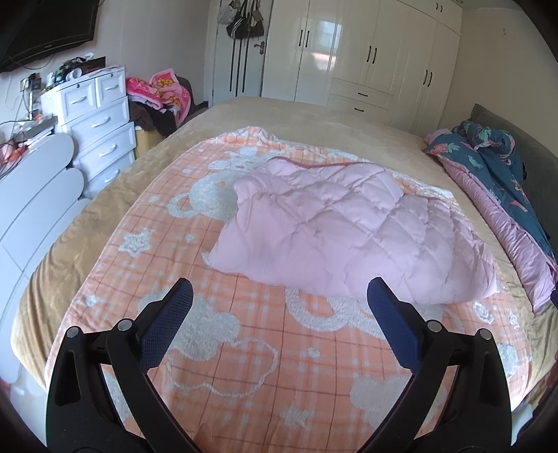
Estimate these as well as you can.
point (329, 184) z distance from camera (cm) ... 36.6
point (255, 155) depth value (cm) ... 64.1
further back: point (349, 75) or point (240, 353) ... point (349, 75)
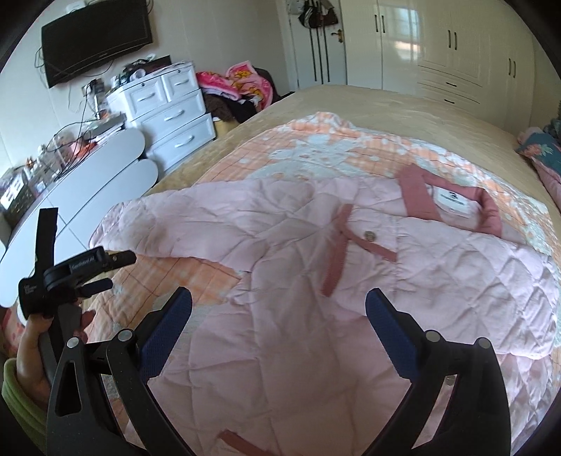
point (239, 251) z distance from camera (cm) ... 27.1
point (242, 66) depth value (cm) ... 169.8
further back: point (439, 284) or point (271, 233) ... point (271, 233)
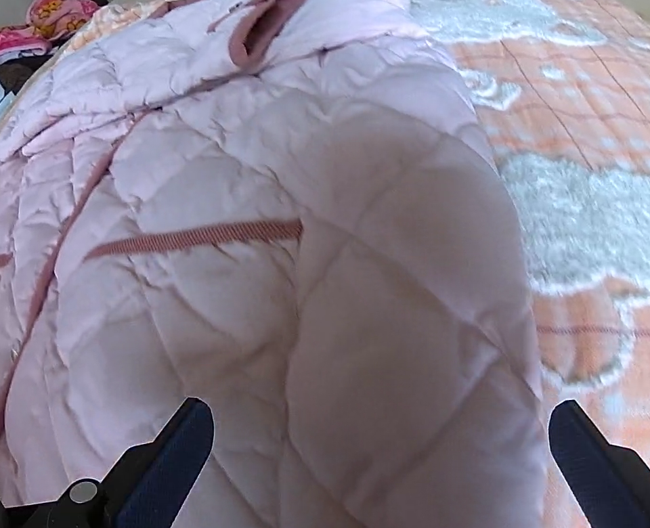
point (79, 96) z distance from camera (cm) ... 33.0
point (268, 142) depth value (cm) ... 23.6
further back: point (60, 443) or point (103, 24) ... point (103, 24)
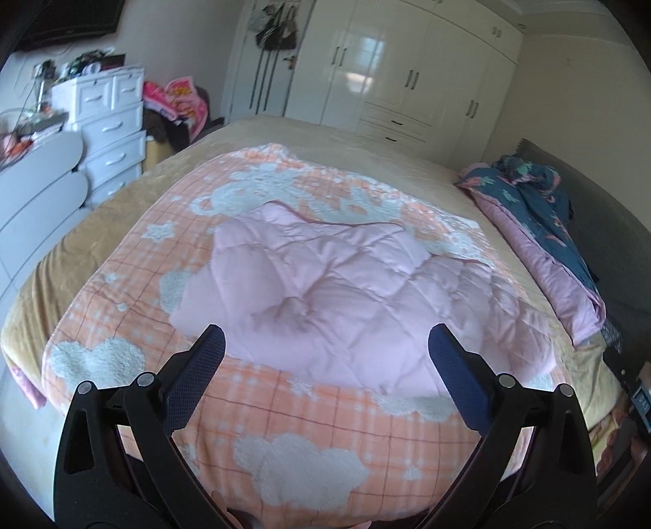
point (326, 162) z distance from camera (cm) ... 95.9
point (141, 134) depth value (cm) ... 108.4
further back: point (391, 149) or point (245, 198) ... point (391, 149)
